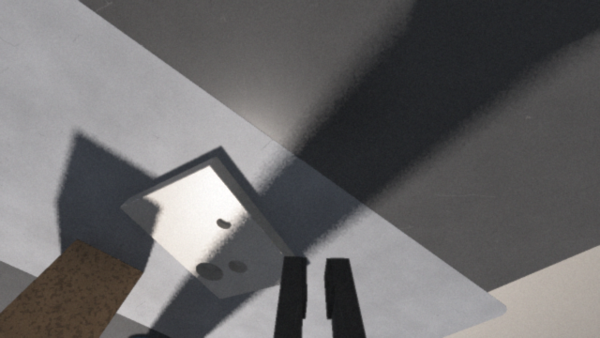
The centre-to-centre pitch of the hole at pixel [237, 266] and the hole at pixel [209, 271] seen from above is 2.8 cm.
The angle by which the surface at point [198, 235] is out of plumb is 90 degrees.
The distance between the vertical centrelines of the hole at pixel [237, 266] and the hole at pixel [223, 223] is 4.7 cm.
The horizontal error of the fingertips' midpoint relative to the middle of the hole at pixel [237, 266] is 10.2 cm.
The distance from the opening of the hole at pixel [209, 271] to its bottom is 1.0 cm.
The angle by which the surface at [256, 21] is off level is 0 degrees.
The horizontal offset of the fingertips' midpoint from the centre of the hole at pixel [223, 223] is 7.6 cm.
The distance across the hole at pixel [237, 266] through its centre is 1.6 cm.
